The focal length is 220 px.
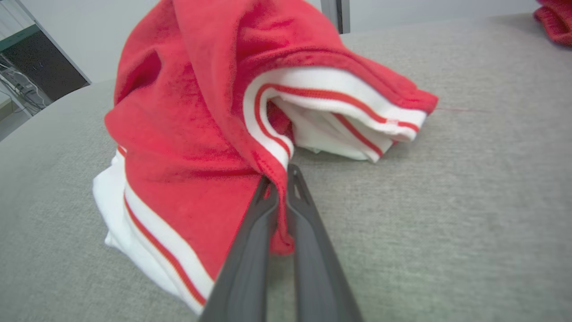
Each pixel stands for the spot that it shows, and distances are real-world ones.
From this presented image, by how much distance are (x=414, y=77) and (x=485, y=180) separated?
9.8 centimetres

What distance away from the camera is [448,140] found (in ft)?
0.40

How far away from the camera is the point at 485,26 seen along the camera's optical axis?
206 mm

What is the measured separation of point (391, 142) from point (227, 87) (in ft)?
0.29

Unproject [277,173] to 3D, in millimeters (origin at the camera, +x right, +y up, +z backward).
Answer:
(-3, -6, -95)

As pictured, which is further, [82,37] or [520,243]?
[82,37]

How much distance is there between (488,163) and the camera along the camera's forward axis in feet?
0.35

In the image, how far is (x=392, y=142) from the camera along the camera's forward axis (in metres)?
0.12

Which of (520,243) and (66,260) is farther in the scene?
(66,260)

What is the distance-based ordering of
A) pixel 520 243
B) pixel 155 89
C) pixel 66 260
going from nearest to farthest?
1. pixel 520 243
2. pixel 155 89
3. pixel 66 260

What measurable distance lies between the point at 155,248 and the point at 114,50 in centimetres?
89.9

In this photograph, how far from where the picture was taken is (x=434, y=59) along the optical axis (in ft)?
0.59

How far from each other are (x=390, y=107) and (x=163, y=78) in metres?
0.11

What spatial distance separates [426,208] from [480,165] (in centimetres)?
3.9

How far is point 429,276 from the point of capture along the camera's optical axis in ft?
0.28

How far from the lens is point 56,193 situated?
183 millimetres

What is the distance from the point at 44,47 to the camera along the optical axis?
55.94 inches

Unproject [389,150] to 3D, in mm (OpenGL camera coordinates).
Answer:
(61, 5, -125)

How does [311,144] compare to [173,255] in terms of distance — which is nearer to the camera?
[173,255]

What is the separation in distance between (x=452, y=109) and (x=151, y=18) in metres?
0.18

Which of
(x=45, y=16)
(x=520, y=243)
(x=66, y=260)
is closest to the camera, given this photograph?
(x=520, y=243)

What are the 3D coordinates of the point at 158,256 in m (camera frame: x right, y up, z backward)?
(-0.061, -0.047, -0.104)

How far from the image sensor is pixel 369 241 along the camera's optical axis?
98 mm
